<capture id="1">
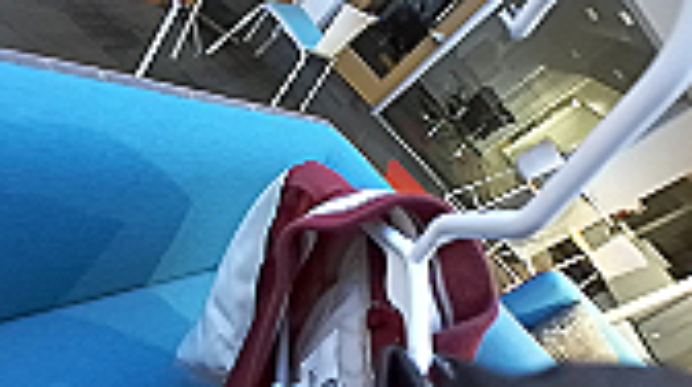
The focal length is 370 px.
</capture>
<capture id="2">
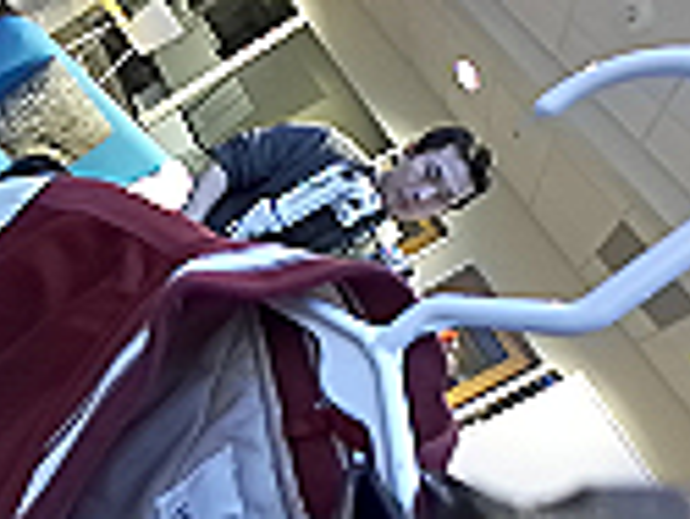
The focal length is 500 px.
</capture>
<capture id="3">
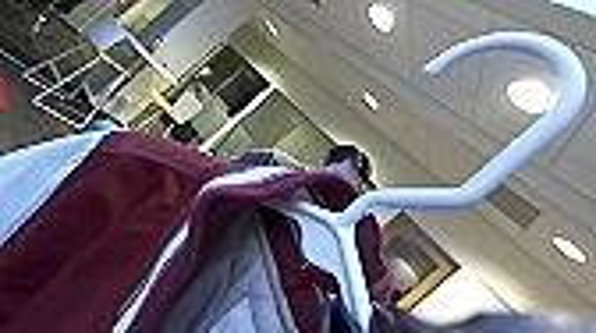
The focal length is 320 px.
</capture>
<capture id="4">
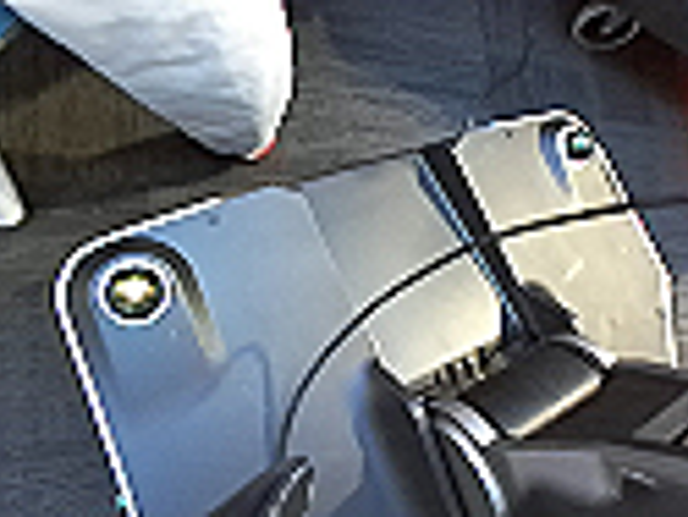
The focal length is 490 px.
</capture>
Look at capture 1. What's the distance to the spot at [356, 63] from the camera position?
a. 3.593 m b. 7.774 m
a.
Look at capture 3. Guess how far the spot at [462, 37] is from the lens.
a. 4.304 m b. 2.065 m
b.
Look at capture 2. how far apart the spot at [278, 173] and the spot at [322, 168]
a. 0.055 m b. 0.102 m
b.
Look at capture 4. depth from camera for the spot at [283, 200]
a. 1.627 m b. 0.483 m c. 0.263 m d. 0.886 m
b.
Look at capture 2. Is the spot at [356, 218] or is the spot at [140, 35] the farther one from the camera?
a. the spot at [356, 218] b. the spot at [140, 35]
b.
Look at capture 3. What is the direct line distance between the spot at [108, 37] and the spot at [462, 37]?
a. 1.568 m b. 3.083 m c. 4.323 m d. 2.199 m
b.
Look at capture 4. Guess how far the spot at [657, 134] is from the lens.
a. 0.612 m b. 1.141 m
b.
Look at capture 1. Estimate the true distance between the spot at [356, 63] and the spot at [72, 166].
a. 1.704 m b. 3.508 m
b.
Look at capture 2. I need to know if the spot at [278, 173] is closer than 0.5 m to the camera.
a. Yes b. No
b.
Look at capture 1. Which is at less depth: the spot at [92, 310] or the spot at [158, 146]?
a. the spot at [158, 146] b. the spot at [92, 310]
a.
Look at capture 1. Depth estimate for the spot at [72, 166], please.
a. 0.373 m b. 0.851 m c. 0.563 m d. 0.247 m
a.
